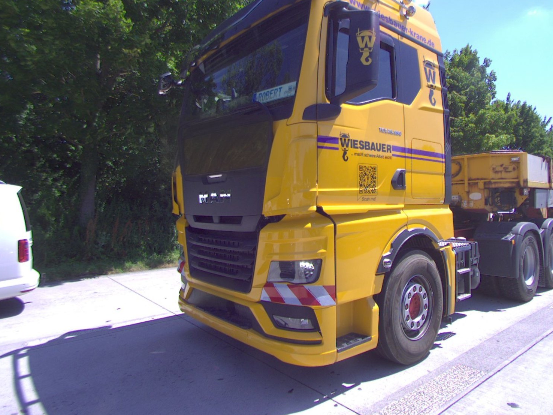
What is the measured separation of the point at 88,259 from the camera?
401 inches

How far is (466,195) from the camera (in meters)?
5.84

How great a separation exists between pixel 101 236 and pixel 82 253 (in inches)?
27.6

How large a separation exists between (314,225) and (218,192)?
1.14 m

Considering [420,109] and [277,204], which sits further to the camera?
[420,109]

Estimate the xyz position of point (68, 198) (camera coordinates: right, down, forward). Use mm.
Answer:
(-6886, -298, 12648)

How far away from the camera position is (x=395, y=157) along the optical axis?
3311 millimetres

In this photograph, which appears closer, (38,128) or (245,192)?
(245,192)

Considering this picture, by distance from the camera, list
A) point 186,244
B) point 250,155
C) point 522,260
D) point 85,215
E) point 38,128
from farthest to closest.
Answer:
point 85,215 → point 38,128 → point 522,260 → point 186,244 → point 250,155

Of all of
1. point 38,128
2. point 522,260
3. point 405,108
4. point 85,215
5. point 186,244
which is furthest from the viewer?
point 85,215

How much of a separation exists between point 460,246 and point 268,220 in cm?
240

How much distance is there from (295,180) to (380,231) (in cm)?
91

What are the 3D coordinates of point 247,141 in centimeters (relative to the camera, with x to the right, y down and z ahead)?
(-24, -54, 316)

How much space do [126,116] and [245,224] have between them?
32.3 feet

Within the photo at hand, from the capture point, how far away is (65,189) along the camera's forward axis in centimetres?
1218

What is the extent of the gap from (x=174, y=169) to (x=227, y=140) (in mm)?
1388

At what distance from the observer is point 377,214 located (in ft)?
10.4

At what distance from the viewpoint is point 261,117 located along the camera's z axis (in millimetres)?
3033

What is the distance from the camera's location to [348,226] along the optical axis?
2902 mm

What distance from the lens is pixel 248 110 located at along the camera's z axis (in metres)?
3.20

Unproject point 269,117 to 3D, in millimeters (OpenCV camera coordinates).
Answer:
(-53, -684, 2940)

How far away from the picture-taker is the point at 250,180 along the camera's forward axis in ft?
10.1

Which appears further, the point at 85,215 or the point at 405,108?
the point at 85,215
